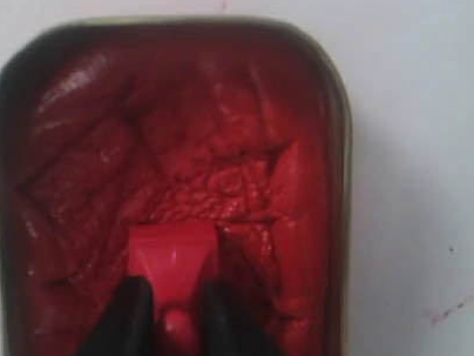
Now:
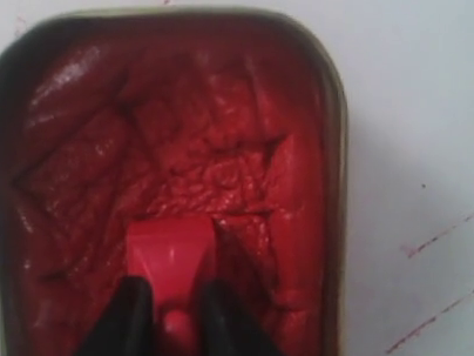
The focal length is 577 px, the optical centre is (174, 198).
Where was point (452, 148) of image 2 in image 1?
out of view
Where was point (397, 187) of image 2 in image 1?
[424, 250]
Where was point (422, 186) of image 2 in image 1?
[451, 250]
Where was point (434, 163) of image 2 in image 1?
[465, 227]
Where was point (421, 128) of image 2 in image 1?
[453, 190]
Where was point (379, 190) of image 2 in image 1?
[405, 253]
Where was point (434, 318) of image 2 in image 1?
out of view
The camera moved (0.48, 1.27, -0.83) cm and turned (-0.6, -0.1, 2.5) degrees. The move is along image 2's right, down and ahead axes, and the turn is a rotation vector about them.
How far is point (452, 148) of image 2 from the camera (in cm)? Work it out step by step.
Match in image 1: out of view, so can't triangulate
Estimated depth ~ 16.3 cm
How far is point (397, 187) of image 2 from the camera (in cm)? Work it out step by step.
Match in image 1: (424, 250)
Lens distortion: small
Without the rotation = (424, 250) rotated by (0.6, 0.1, -2.5) degrees = (427, 233)
Parallax in y = 233 - 187 = 46 px
Pixels from centre = 233 - 198 = 35 px
Depth = (focal length * move down - pixels from centre * move ahead) / parallax = (577 * 1.27 - 35 * (-0.83)) / 46 = (732.79 - (-29.05)) / 46 = 761.84 / 46 = 16.6 cm
